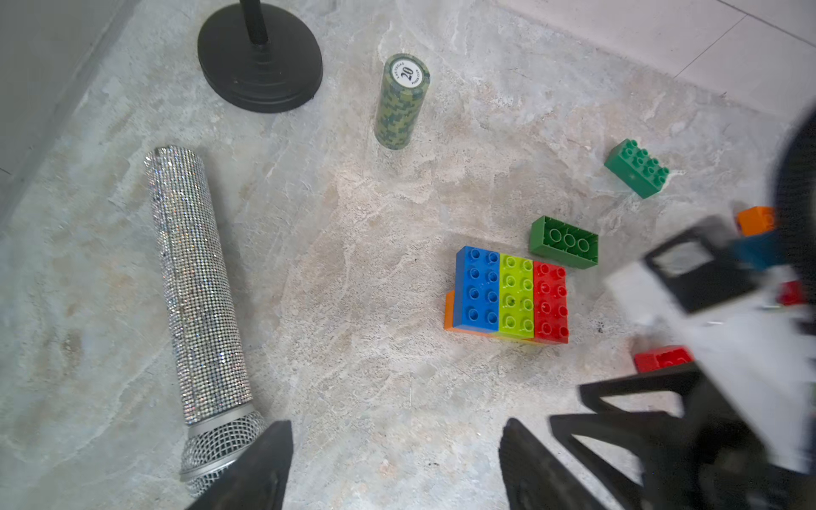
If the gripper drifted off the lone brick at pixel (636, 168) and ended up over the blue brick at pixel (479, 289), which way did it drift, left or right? left
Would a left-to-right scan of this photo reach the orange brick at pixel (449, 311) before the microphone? no
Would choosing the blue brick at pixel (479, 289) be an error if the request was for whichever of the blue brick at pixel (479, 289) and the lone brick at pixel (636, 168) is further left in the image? no
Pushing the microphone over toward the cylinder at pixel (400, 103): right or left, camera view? right
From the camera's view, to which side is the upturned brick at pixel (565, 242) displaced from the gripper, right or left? right
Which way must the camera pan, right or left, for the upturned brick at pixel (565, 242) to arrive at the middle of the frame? right
